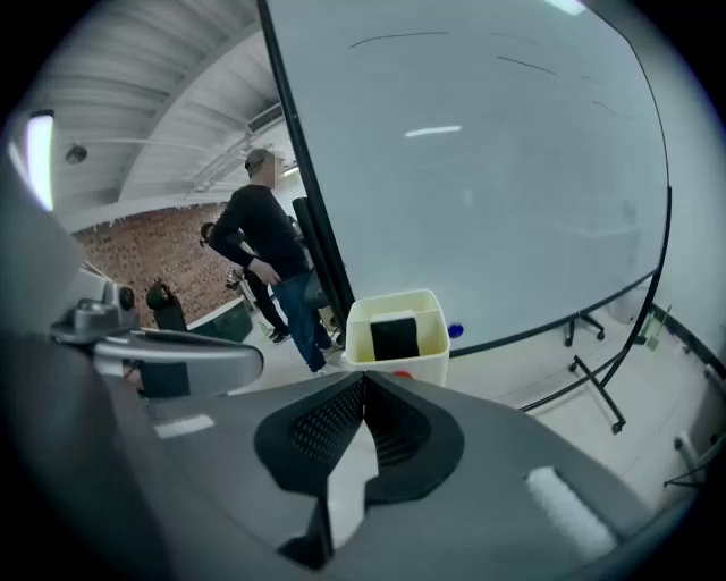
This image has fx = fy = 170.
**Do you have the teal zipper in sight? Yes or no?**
no

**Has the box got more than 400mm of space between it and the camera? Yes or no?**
no

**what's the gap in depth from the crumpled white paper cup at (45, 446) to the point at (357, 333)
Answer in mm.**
There isn't a crumpled white paper cup in this view.

